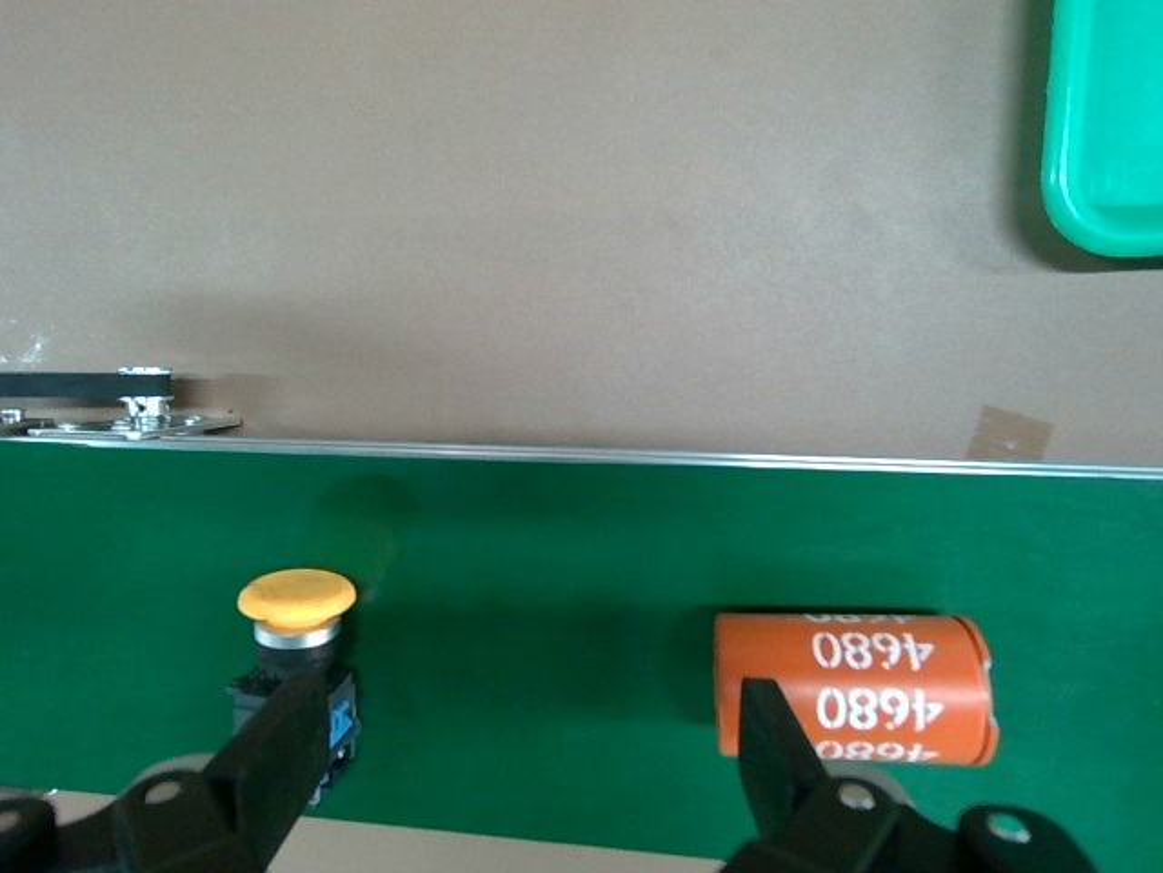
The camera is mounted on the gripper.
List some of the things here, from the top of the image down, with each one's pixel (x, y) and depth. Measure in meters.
green plastic tray: [1103, 133], 0.269 m
metal bracket: [144, 393], 0.296 m
yellow push button: [288, 602], 0.243 m
orange cylinder: [876, 688], 0.211 m

